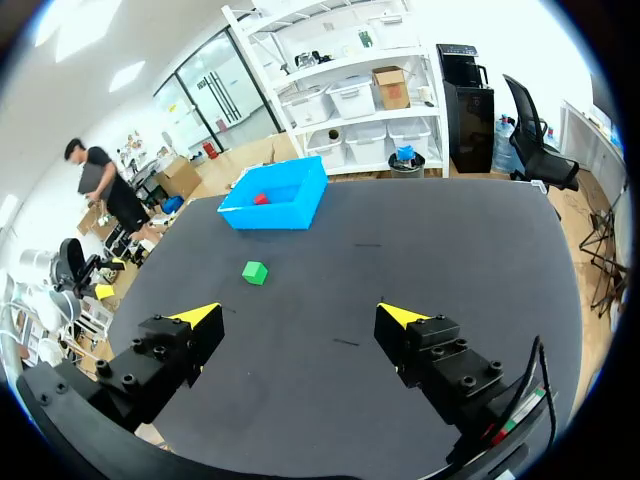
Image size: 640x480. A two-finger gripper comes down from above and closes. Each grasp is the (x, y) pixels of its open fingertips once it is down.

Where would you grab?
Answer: [[252, 289], [266, 262]]

